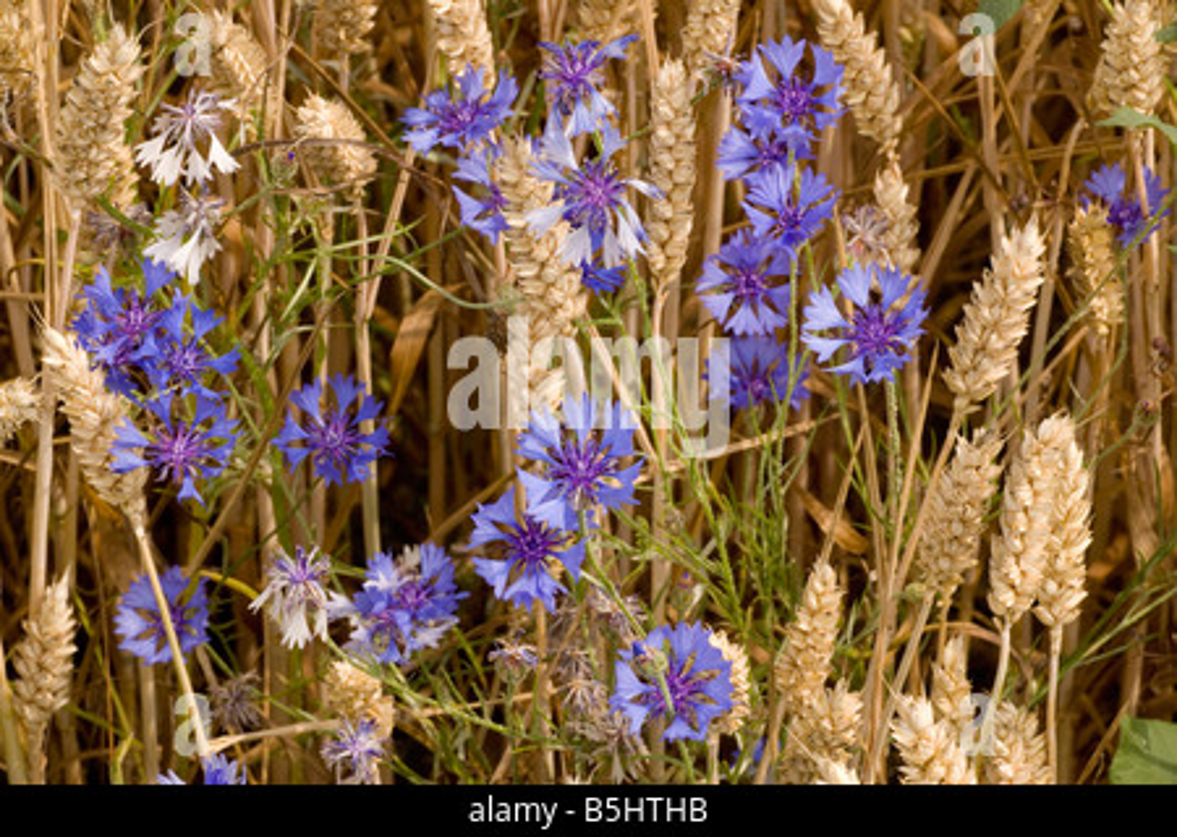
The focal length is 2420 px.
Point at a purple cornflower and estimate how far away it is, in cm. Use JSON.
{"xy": [589, 200], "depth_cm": 76.9}
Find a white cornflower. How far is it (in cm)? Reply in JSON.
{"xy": [187, 142], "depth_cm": 83.0}
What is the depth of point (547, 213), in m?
0.738
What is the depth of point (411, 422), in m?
1.099
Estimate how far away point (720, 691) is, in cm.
76.9
